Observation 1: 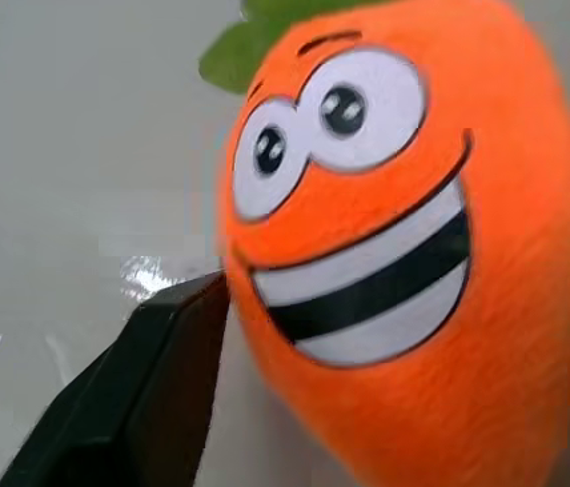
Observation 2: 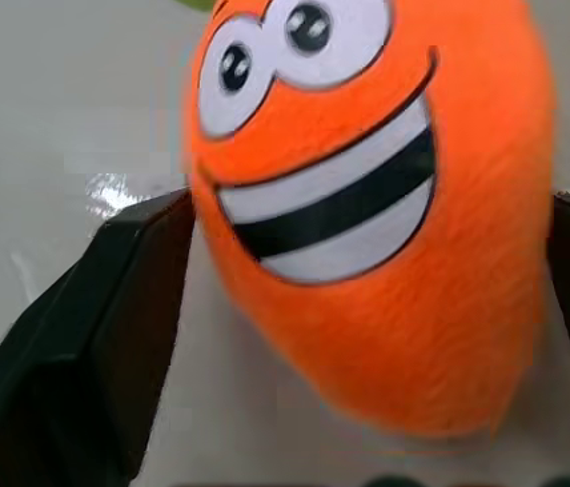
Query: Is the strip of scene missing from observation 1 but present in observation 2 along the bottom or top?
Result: bottom
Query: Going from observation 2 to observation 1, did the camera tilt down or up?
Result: up
